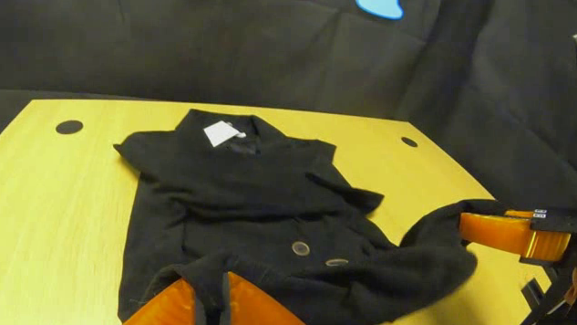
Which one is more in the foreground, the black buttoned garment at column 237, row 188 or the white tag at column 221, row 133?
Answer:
The black buttoned garment, it seems.
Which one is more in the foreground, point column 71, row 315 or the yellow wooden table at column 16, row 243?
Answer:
Point column 71, row 315, it seems.
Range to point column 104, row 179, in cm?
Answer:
Roughly 32.0 centimetres from the viewpoint.
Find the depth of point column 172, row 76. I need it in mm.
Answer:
Depth: 622 millimetres.
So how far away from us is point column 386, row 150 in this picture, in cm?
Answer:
About 62.7 centimetres from the camera.
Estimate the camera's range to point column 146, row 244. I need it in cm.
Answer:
About 24.9 centimetres from the camera.
